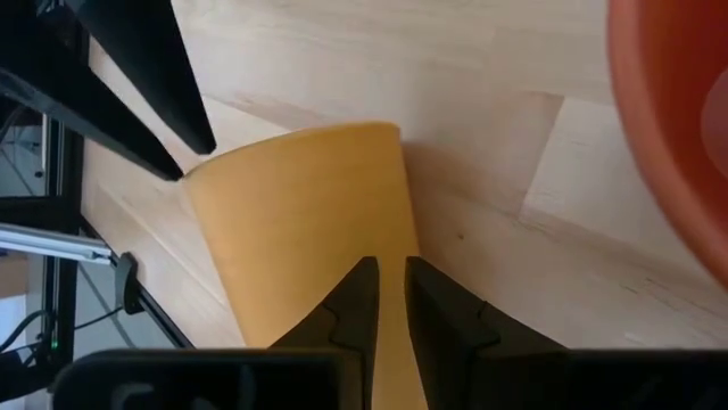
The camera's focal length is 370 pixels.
Can you tell how far the yellow-orange cup @ column 303, row 216 is from the camera? Tell me briefly. Answer: I'd estimate 11.2 cm.
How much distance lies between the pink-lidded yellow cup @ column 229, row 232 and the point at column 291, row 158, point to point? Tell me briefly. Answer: I can't spot any pink-lidded yellow cup.
what is distance of the point at column 404, row 32 to the camera
Tell me briefly. Answer: Looks like 16.4 cm.
